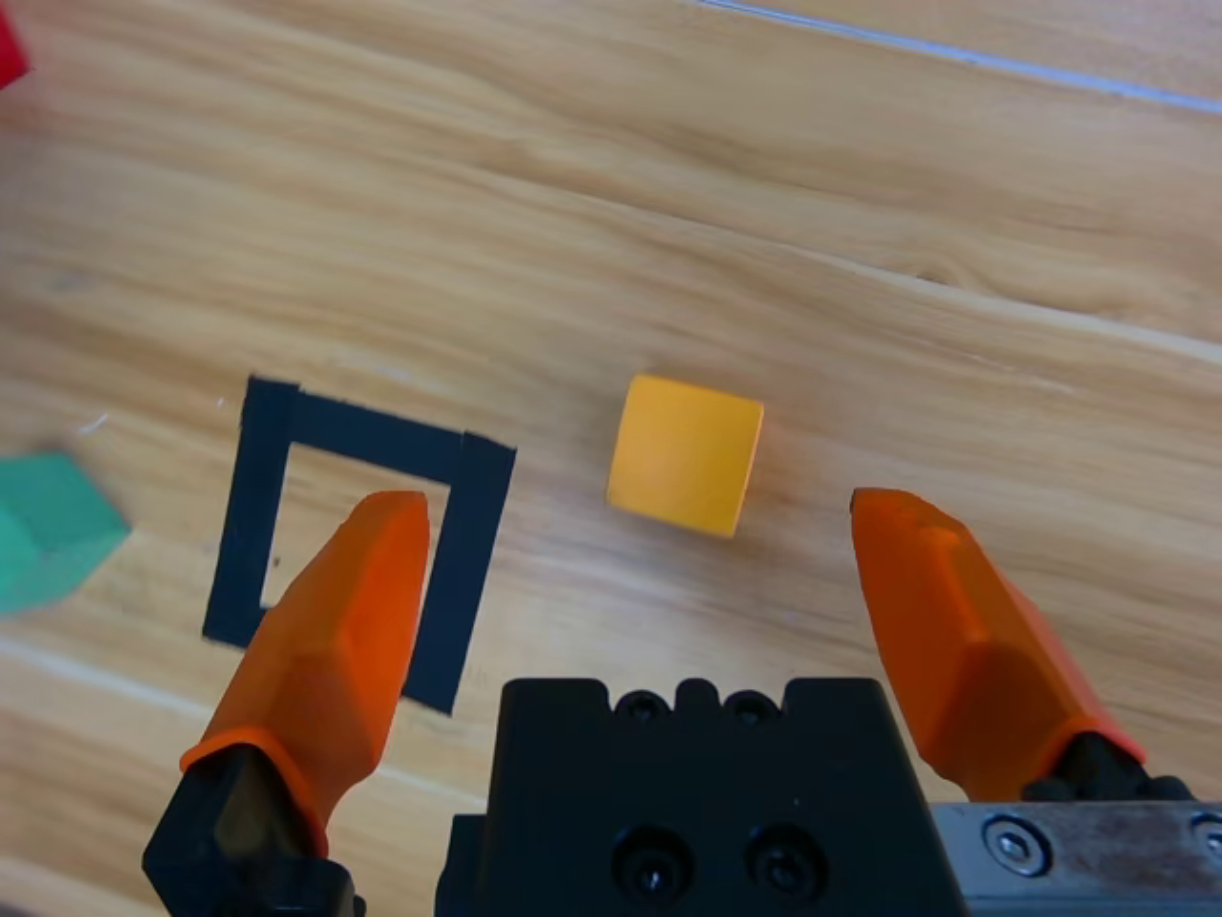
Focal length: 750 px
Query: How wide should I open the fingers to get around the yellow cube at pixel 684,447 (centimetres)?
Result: 4
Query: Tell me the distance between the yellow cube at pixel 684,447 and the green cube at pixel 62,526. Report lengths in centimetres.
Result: 22
